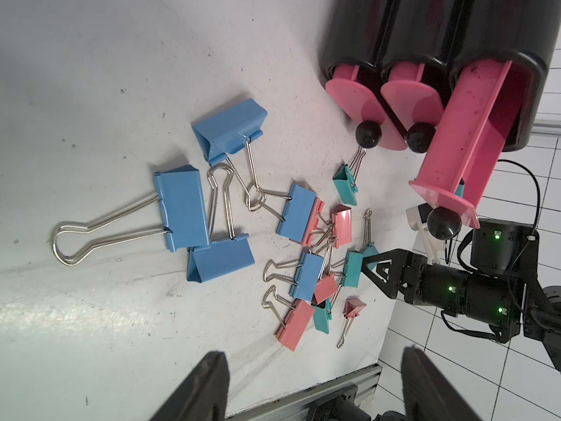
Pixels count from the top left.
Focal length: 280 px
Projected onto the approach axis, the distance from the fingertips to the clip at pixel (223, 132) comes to 13.0 cm.
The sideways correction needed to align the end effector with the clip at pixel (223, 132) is 5.5 cm to the left.
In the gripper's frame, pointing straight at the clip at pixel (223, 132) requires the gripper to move up.
